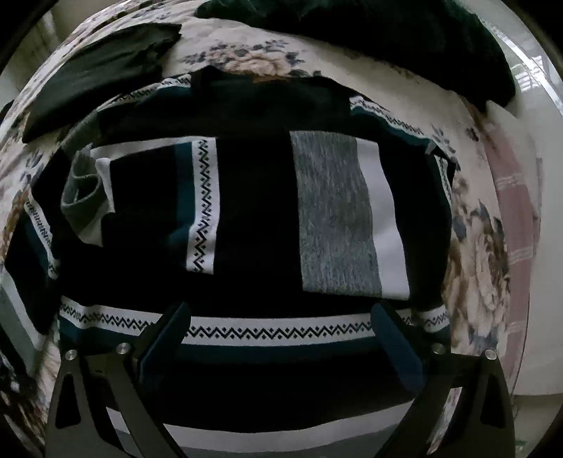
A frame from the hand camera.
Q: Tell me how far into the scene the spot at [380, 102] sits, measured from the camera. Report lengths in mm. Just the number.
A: 291
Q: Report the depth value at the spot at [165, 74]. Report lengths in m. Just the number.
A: 0.235
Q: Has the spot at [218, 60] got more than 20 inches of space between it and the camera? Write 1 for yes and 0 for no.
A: 0
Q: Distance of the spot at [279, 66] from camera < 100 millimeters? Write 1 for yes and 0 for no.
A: 0
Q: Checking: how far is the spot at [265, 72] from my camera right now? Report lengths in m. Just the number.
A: 0.254
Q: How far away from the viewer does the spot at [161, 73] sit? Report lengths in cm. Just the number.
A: 23.2
